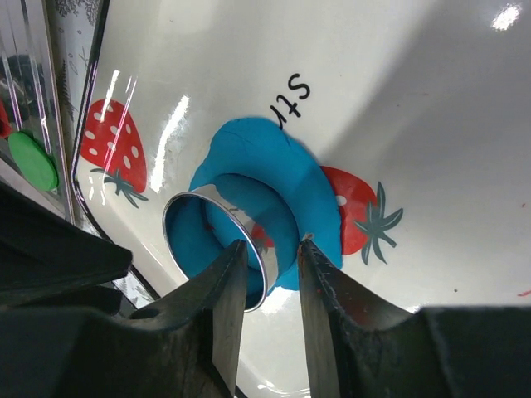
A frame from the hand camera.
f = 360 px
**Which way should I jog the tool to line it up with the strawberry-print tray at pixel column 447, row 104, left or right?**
Right

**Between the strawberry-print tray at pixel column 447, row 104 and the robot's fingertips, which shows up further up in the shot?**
The strawberry-print tray at pixel column 447, row 104

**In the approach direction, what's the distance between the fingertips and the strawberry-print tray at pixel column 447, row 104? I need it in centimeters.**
Approx. 2.4 cm

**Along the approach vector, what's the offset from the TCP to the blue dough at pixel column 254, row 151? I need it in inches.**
Approx. 2.1 in

